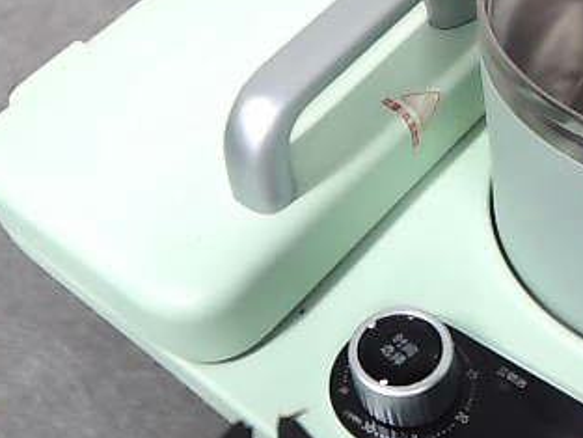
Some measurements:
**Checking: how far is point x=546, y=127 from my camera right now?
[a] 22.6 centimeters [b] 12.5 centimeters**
a

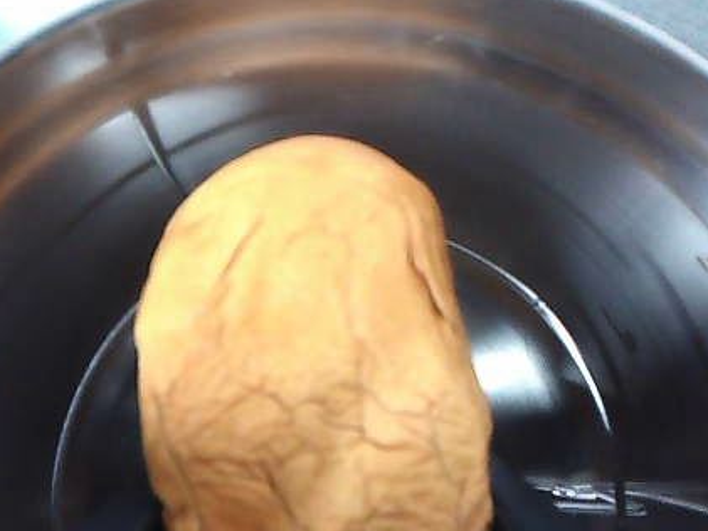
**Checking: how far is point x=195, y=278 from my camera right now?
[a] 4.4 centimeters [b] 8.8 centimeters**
b

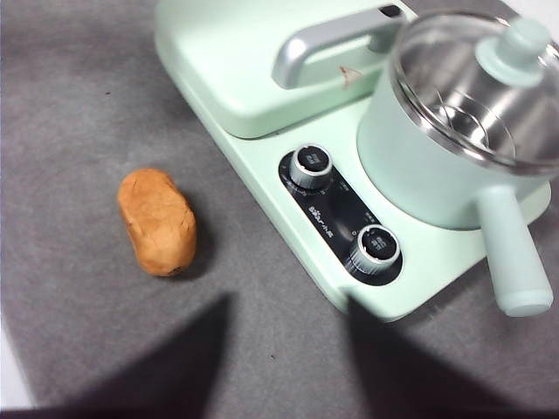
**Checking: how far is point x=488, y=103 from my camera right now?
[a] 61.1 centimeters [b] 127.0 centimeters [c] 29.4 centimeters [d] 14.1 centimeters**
c

